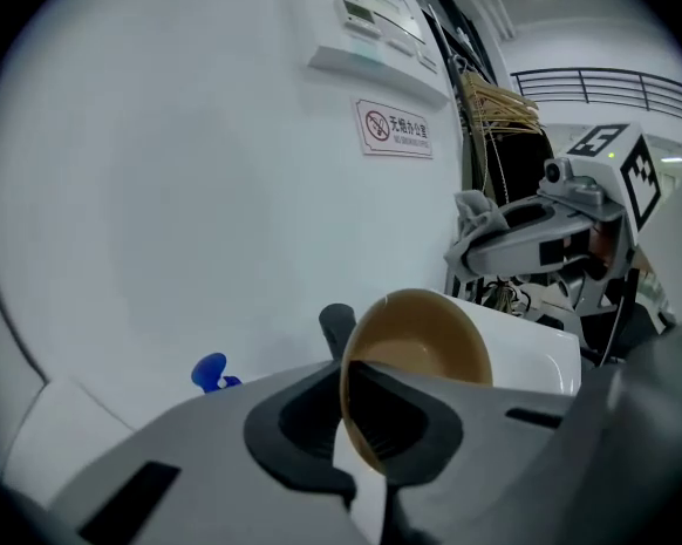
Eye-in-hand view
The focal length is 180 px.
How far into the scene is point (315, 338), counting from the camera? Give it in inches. 12.3 inches
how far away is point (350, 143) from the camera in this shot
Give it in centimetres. 27.7 centimetres
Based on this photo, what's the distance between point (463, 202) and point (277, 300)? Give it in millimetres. 265 millimetres
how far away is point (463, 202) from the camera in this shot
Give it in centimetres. 11.4 centimetres
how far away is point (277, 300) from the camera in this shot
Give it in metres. 0.266 metres
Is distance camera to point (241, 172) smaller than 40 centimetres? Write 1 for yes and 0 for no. 1
